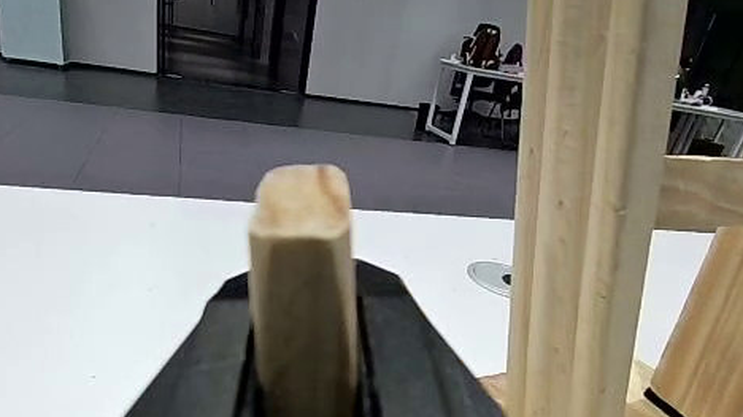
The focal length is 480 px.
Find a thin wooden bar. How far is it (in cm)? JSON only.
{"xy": [304, 343], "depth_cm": 6.3}
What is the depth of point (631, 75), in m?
0.110
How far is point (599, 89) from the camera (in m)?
0.115
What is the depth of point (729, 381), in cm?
19.3
